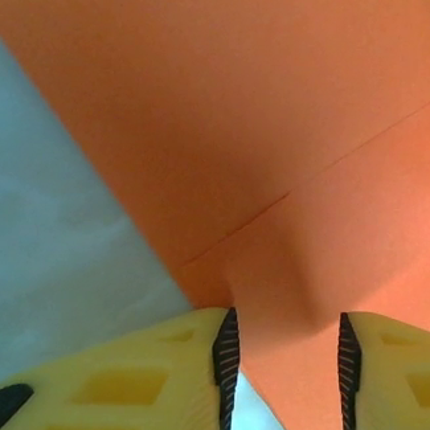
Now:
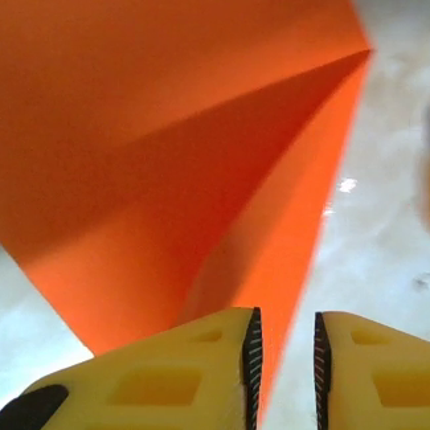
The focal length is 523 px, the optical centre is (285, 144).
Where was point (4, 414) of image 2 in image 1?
on the gripper
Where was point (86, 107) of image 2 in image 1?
[280, 110]
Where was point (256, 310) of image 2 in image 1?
on the gripper
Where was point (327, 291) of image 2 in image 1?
out of view
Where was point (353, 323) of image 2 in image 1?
on the gripper
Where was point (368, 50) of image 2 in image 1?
out of view
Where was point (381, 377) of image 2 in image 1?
on the gripper
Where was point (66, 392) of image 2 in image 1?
on the gripper
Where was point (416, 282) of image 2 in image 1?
out of view
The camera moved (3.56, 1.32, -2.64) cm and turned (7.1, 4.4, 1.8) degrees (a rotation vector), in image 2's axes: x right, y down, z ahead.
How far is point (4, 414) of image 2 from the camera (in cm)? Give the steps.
Same point in image 1: it moves with the camera, so can't triangulate
Depth by eye ~ 5.7 cm
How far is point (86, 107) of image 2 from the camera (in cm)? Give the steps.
Same point in image 1: (280, 110)
Lens distortion: small
Corrected for the turn = (280, 110) rotated by (-7.1, -4.4, -1.8) degrees = (240, 176)
Disparity in x = 240 - 86 = 154 px
Pixels from centre = 240 - 285 = -45 px
Depth = (focal length * move right - pixels from centre * move ahead) / disparity = (523 * 3.56 - (-45) * (-2.64)) / 154 = (1861.88 - 118.8) / 154 = 1743.08 / 154 = 11.3 cm
